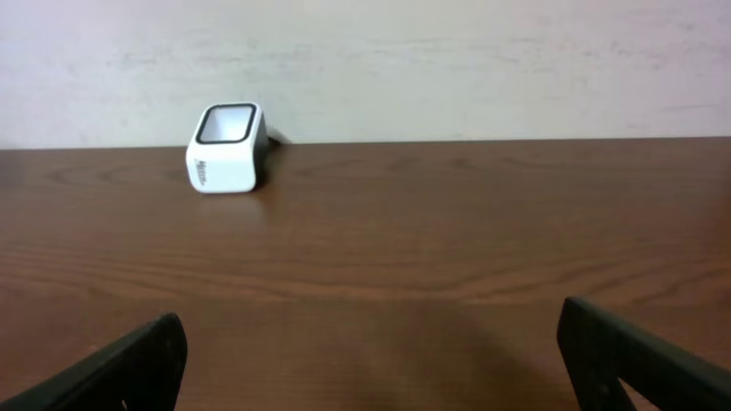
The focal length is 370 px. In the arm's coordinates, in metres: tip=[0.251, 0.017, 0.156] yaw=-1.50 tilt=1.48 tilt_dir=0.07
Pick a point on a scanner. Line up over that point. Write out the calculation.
Scanner: at (229, 147)
Going straight down, the gripper lands: below the picture
Offset right in the picture ≈ -0.175 m
Offset up in the picture ≈ 0.376 m
Picture right, in the arm's axes = (cos(yaw), sin(yaw)) = (cos(-1.50), sin(-1.50)) = (0.071, -0.997)
Picture up, in the arm's axes = (-sin(yaw), cos(yaw)) = (0.997, 0.071)
Move = offset right × picture right + offset up × picture up = -0.175 × (0.071, -0.997) + 0.376 × (0.997, 0.071) = (0.362, 0.201) m
Target = tip + move = (0.251, 0.017) + (0.362, 0.201) = (0.613, 0.218) m
Length of the move = √(0.362² + 0.201²) = 0.414 m
Lined up before the move (within 0.02 m)? 0.414 ≥ 0.02, so no
